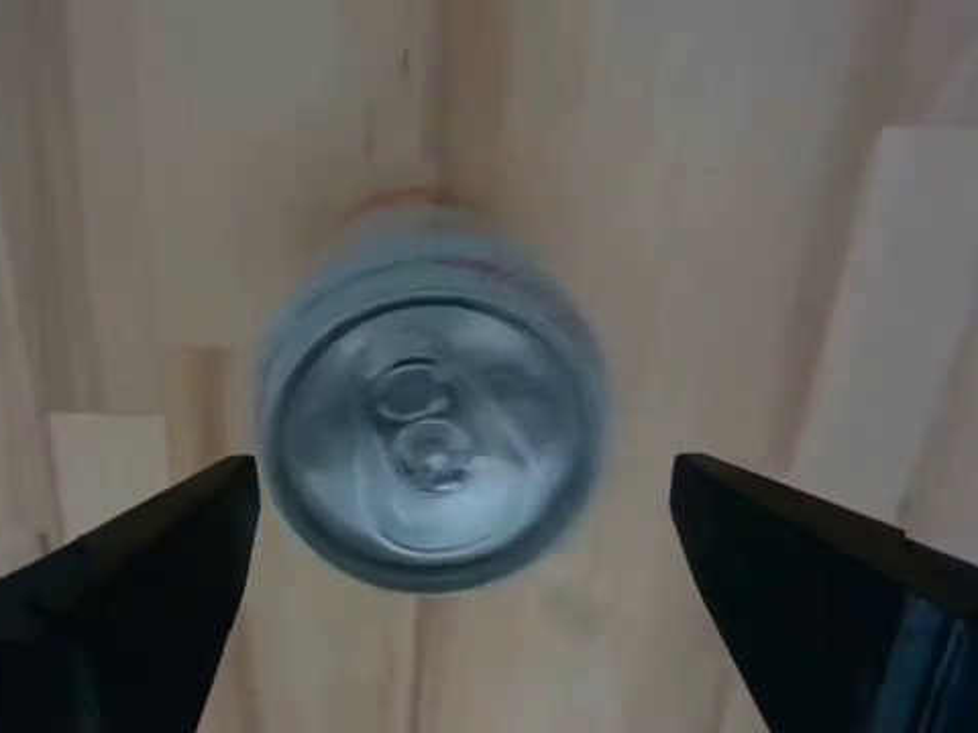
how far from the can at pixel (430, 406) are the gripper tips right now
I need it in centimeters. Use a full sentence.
The straight-line distance between the gripper tips and the can at pixel (430, 406) is 1.6 centimeters.
